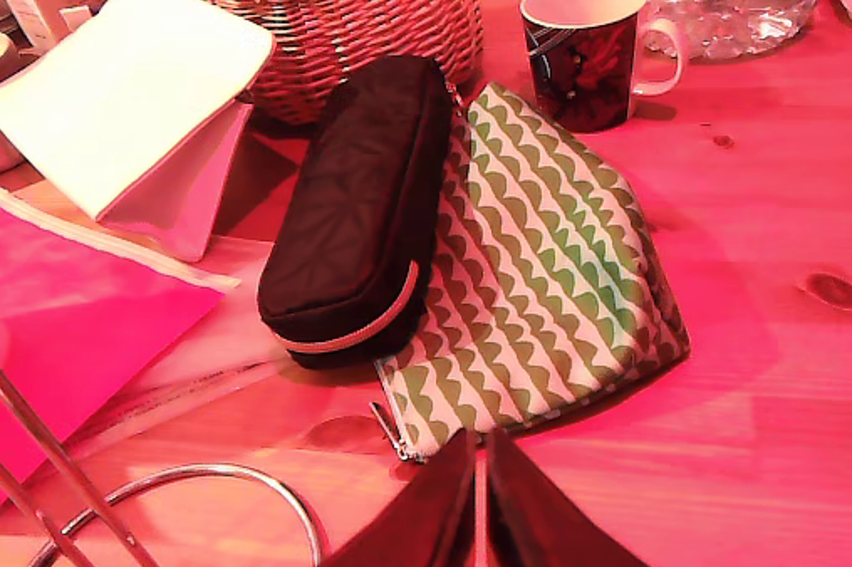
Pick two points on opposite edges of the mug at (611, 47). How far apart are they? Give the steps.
Real size ≈ 9.7 cm
Opposite edges: (531, 62), (683, 35)
Size in pixels = √((683 − 531)² + (62 − 35)²) = 154 px
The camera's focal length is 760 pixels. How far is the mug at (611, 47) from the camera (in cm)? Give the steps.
Depth = focal length × real size ÷ size in pixels = 760 × 9.7 ÷ 154 = 47.9 cm
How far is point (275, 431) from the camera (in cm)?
36.5
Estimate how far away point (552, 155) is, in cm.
41.8
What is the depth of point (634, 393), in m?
0.354
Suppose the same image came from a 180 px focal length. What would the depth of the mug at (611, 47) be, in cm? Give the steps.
Depth = focal length × real size ÷ size in pixels = 180 × 9.7 ÷ 154 = 11.3 cm
